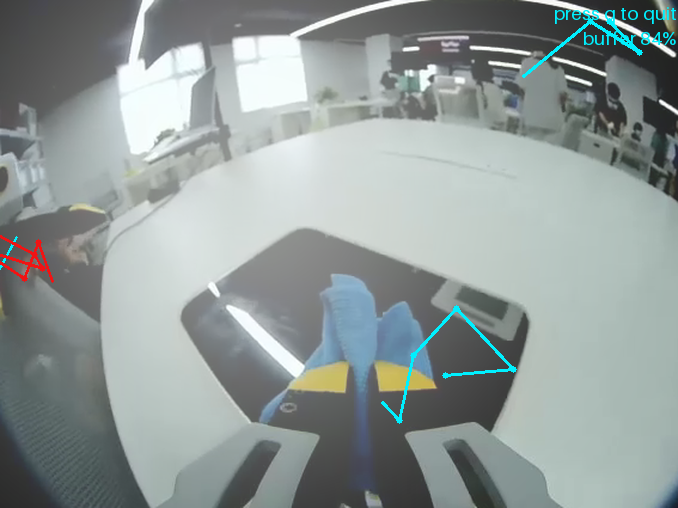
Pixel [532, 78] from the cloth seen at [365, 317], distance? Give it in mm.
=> 2370
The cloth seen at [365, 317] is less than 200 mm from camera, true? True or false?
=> True.
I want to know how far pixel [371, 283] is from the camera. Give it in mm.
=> 182
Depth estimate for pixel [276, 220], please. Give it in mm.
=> 299
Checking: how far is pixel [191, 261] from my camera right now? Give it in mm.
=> 251
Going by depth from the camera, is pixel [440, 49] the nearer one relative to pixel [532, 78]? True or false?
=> False.
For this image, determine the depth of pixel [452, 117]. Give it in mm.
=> 1788
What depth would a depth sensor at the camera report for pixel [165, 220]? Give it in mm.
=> 374
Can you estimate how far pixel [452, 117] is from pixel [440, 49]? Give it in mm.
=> 1142
